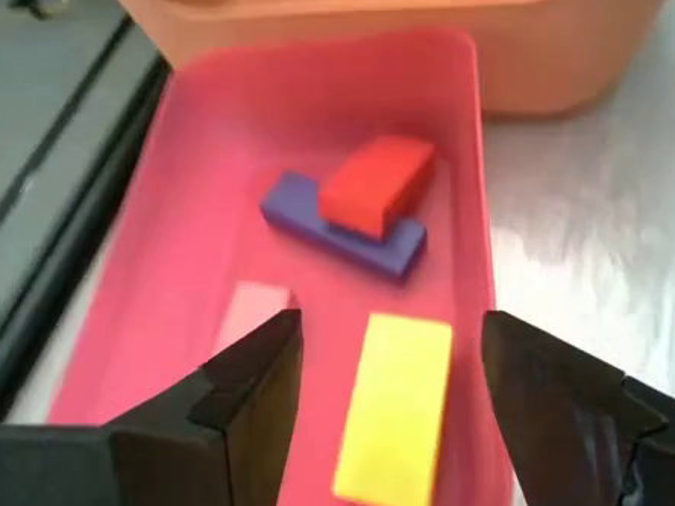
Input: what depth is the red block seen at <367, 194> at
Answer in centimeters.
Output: 20.1 cm
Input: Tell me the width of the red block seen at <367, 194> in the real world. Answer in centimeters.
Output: 3.4 cm
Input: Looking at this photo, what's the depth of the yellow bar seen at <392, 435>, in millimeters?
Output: 148 mm
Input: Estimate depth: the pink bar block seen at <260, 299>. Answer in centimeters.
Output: 20.0 cm
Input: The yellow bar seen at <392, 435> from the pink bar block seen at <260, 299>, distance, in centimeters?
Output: 7.9 cm
